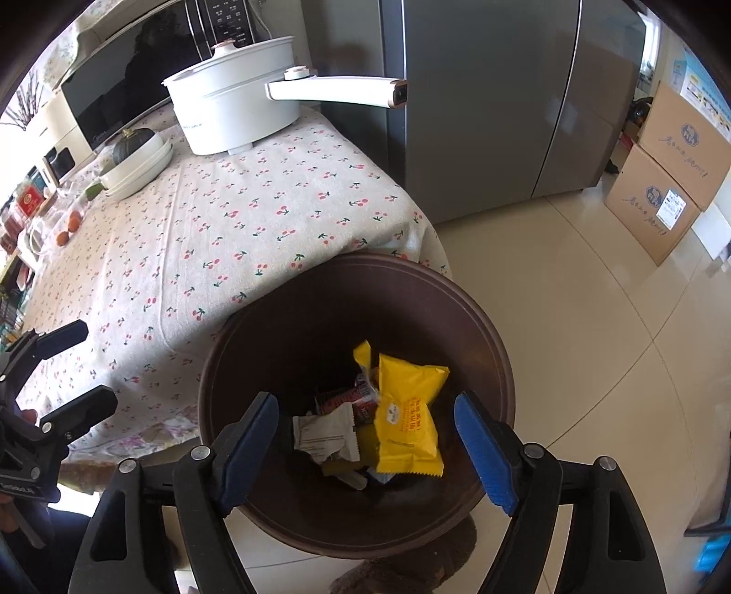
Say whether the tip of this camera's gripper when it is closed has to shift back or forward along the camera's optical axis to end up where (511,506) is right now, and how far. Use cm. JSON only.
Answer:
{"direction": "back", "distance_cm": 7.0}

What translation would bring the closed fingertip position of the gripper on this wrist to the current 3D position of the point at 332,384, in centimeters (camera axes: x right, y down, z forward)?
(-5.7, 6.5, 30.9)

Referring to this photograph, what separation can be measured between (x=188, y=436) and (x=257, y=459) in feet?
1.217

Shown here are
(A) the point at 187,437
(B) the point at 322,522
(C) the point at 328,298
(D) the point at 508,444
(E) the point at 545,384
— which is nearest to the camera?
(D) the point at 508,444

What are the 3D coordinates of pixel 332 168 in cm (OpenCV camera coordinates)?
(-4.2, -18.3, 30.0)

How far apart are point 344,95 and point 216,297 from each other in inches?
10.98

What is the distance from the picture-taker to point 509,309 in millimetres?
539

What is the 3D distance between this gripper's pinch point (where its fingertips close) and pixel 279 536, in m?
0.136

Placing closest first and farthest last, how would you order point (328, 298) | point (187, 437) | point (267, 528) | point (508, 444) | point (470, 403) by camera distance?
point (508, 444) < point (470, 403) < point (267, 528) < point (328, 298) < point (187, 437)

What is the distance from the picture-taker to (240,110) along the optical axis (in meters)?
0.301

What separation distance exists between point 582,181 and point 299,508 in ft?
3.645

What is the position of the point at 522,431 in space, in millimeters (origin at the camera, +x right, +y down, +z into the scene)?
(285, 202, 432)

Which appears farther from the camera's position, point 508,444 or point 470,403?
point 470,403

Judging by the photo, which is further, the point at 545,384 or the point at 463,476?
the point at 545,384

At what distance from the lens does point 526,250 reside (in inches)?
23.92

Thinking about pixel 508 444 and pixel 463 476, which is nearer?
pixel 508 444

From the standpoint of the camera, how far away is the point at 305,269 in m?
0.236

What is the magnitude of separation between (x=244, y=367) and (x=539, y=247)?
0.708 meters

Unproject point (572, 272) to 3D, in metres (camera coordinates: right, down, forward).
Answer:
(0.524, -0.126, 0.574)

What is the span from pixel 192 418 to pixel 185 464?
33.2 centimetres

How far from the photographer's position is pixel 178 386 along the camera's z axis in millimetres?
266

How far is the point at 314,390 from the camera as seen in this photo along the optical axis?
1.371 feet

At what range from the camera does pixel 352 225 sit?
0.239 metres

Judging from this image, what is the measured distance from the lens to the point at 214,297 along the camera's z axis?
21.3 centimetres

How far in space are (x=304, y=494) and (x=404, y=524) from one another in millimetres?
134

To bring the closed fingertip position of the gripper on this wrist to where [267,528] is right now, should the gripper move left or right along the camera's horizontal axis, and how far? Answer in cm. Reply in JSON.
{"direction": "left", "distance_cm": 7.3}

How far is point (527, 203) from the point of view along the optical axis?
2.261 ft
